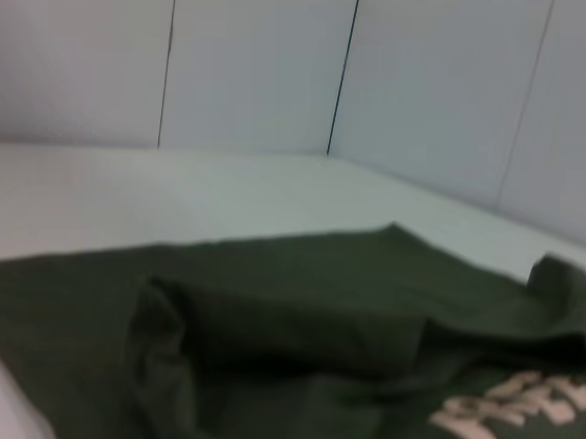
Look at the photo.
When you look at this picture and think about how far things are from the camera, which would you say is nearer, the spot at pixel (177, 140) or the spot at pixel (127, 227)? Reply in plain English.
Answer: Between the spot at pixel (177, 140) and the spot at pixel (127, 227), the one more in the foreground is the spot at pixel (127, 227).
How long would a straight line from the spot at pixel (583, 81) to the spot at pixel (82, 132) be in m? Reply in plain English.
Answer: The spot at pixel (583, 81) and the spot at pixel (82, 132) are 0.735 m apart.
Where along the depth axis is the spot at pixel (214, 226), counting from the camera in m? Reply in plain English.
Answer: The spot at pixel (214, 226) lies at roughly 0.686 m from the camera.
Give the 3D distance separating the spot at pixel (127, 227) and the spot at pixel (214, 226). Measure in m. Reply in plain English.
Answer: The spot at pixel (127, 227) and the spot at pixel (214, 226) are 0.096 m apart.
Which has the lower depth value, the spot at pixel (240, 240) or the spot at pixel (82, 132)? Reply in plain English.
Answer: Measured from the camera, the closer of the spot at pixel (240, 240) and the spot at pixel (82, 132) is the spot at pixel (240, 240).
